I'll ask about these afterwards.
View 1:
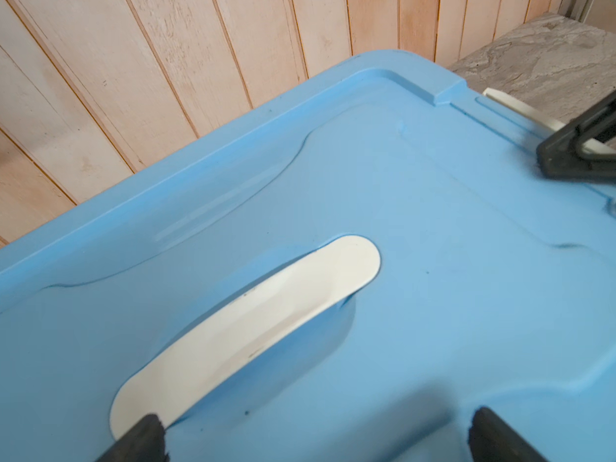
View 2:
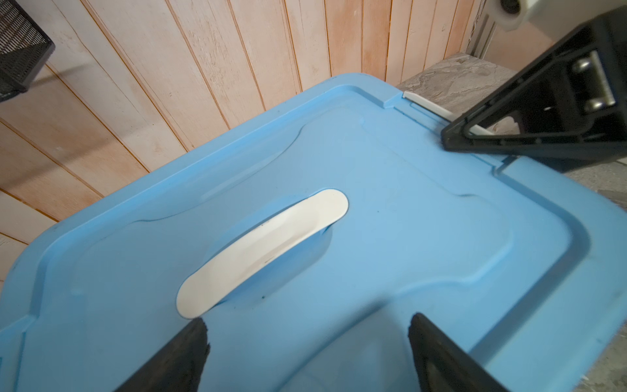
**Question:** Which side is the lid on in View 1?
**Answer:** Right

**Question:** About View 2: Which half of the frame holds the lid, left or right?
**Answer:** Right

